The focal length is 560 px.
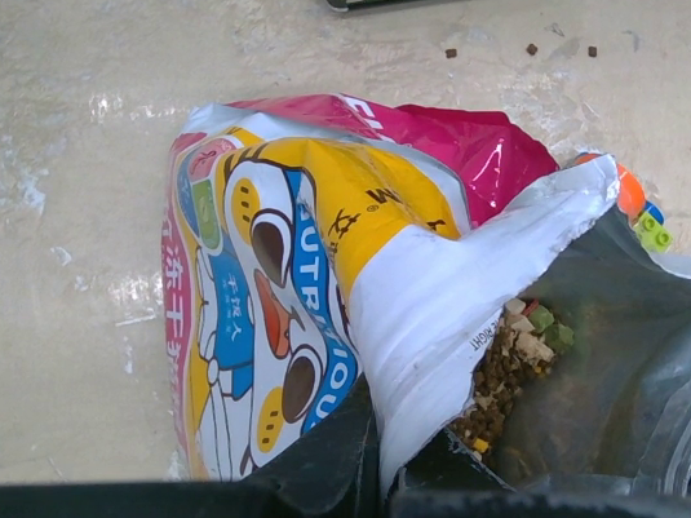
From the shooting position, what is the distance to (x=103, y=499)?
0.035 meters

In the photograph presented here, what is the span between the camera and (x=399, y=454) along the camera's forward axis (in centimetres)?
8.6

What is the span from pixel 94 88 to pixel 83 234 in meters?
0.102

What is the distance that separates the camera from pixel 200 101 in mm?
420

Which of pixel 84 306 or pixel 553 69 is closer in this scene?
pixel 84 306

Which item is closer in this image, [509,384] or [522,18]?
[509,384]

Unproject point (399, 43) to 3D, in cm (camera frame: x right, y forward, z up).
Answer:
(4.3, 43.4, 16.7)

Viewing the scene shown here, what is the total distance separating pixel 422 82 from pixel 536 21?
11.2 cm

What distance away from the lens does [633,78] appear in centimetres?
44.6

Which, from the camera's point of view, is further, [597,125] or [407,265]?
[597,125]

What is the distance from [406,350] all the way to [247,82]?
36.4cm

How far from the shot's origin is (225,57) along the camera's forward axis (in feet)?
1.392

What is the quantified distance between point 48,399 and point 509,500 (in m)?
0.429

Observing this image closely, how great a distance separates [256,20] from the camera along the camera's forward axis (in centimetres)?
42.8

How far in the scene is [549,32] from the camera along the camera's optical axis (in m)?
0.444

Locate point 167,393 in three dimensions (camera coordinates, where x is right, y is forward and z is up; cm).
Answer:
(-12.2, 40.2, -9.4)

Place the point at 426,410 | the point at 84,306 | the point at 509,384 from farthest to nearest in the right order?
the point at 84,306
the point at 509,384
the point at 426,410

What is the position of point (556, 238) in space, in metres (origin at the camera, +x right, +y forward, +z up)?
(0.045, 0.113, 0.004)

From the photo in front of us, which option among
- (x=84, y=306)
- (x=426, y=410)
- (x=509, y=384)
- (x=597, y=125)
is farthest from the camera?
(x=597, y=125)

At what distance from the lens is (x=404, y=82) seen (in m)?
0.432

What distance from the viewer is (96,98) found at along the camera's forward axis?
41.6 centimetres

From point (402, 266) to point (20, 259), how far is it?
37.1 centimetres

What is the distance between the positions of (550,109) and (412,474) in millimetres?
423
